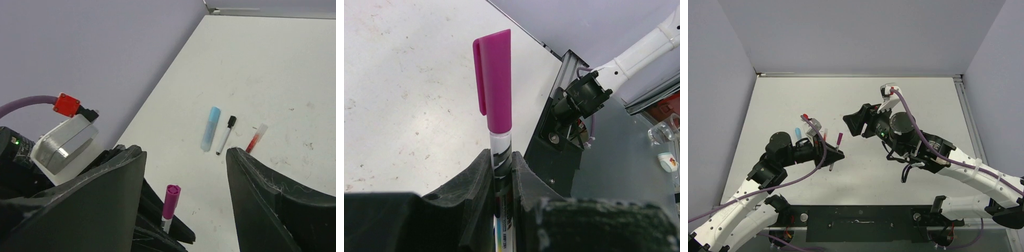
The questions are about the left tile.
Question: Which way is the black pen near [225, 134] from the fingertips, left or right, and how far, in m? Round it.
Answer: 0.09m to the right

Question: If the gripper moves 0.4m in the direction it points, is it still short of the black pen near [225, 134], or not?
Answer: nope

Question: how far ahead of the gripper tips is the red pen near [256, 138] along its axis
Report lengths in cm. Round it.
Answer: 23cm

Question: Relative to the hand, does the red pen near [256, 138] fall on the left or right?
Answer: right

